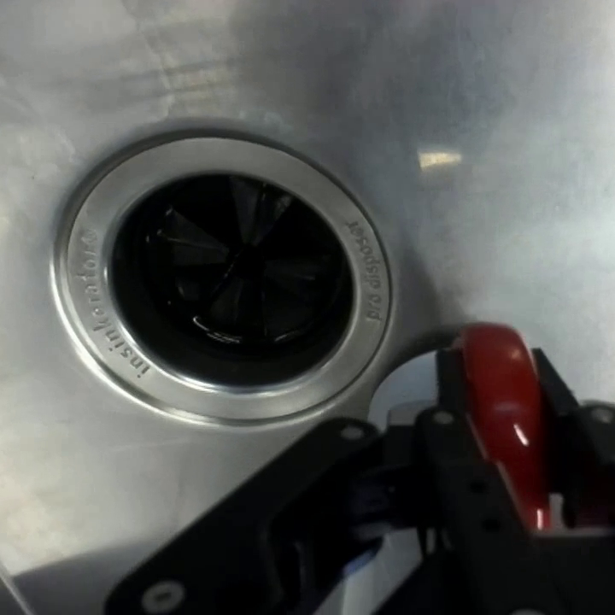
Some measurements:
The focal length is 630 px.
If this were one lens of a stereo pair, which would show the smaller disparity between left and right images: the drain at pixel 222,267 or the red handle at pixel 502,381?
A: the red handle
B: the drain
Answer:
B
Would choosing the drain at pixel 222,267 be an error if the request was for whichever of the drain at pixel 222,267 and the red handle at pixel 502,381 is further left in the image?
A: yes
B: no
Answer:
B
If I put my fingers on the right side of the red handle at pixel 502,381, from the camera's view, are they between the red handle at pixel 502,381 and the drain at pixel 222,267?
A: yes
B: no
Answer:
B
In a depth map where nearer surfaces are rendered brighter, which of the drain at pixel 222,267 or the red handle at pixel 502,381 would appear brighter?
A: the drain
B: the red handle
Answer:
B
